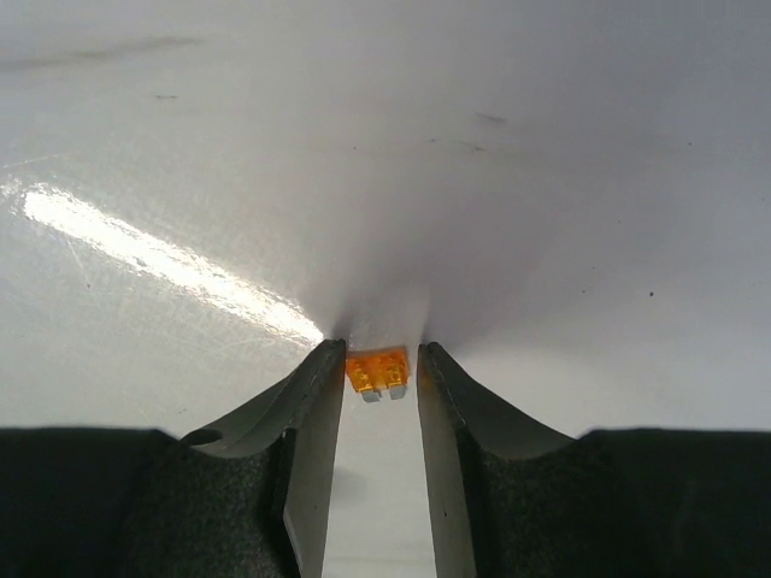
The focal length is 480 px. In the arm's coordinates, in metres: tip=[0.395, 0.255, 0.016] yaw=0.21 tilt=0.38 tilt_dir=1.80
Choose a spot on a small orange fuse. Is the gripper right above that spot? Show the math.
Small orange fuse: at (378, 370)
Going straight down, the gripper lands at: (371, 347)
Error right in the image ≈ 0.003 m
Error up in the image ≈ -0.007 m
Image right, in the arm's axes = (cos(yaw), sin(yaw)) = (cos(0.21), sin(0.21)) = (0.978, 0.208)
Image up, in the arm's axes = (-sin(yaw), cos(yaw)) = (-0.208, 0.978)
Move = error right * image right + error up * image up = 0.003 * (0.978, 0.208) + (-0.007) * (-0.208, 0.978) = (0.004, -0.006) m
Target = tip + move = (0.395, 0.255) + (0.004, -0.006) = (0.399, 0.249) m
Length of the move = sqrt(0.004^2 + (-0.006)^2) = 0.007 m
Lined up (within 0.02 m)? 0.007 < 0.02, so yes
